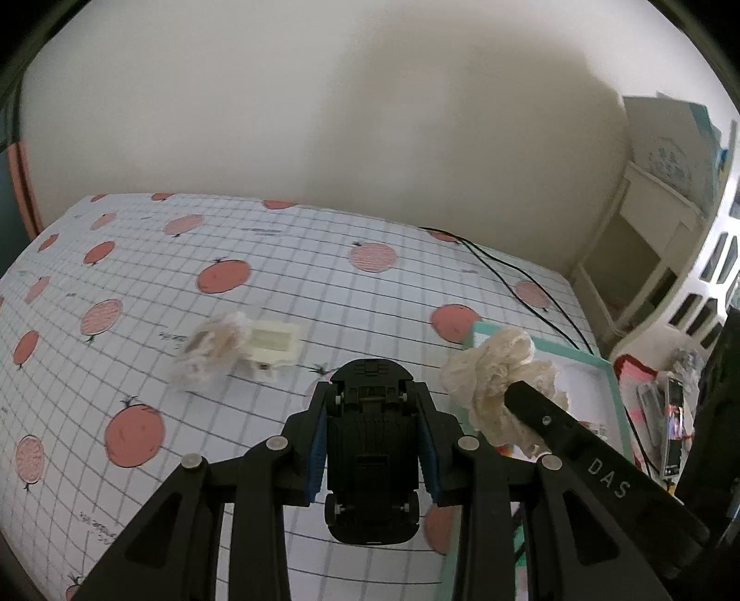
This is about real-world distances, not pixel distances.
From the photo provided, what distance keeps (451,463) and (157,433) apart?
0.793ft

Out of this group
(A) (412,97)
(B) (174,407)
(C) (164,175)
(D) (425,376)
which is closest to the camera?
(B) (174,407)

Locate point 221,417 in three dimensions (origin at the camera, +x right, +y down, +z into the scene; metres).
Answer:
(-0.123, 0.084, 0.207)

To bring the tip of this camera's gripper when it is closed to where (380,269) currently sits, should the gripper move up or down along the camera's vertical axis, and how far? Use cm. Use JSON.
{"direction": "up", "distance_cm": 9.8}

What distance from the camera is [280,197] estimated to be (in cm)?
53.1

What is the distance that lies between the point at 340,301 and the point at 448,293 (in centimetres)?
14.1

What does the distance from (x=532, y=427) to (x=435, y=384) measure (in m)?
0.134

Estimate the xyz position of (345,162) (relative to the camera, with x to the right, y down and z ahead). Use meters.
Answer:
(-0.040, -0.288, 0.471)

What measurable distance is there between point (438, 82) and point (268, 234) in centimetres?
37.8

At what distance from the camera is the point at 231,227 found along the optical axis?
1.288 feet

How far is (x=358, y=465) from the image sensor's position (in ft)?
0.264

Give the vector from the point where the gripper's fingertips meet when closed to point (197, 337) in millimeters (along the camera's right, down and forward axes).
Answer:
(-139, -19, 74)

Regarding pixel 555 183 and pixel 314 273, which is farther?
pixel 555 183

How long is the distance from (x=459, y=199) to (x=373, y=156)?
18.0cm

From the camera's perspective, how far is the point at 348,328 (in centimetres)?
29.4

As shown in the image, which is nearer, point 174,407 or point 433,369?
point 174,407

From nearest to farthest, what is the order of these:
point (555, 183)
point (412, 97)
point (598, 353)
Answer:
point (598, 353) → point (412, 97) → point (555, 183)

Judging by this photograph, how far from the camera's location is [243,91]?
0.374 meters

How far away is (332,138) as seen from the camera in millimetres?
440

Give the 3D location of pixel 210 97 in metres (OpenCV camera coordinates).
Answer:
(-0.315, -0.443, 0.376)

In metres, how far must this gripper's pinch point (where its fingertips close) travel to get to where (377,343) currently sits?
0.156

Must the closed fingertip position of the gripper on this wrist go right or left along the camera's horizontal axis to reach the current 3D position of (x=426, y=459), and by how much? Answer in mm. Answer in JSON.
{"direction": "right", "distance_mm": 18}

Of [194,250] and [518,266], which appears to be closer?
[194,250]

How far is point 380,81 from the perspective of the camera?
1.164ft

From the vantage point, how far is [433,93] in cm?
35.6

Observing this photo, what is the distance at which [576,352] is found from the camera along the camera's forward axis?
28.4 centimetres

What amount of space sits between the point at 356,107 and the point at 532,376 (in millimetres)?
481
